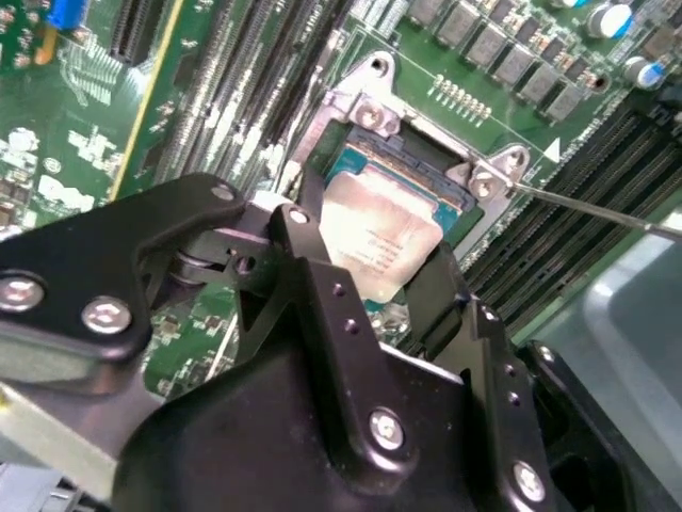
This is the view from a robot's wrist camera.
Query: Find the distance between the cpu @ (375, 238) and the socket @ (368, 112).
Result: 1.6 inches
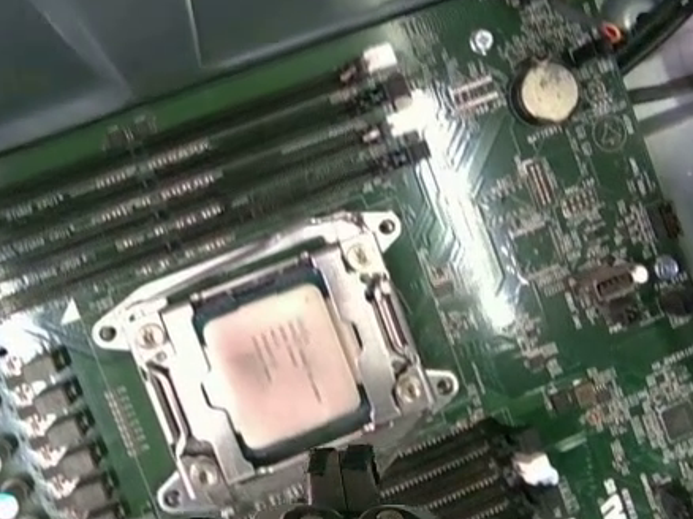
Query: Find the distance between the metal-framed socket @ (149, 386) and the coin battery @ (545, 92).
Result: 6.2 inches
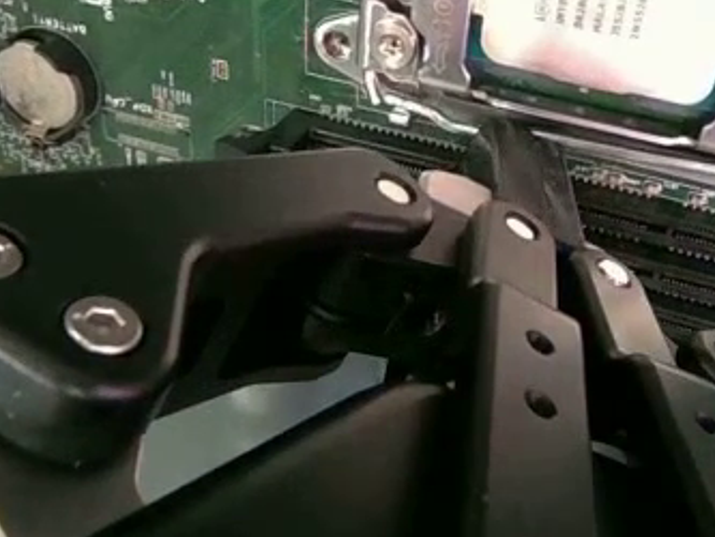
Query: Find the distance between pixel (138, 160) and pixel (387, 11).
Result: 3.0 inches
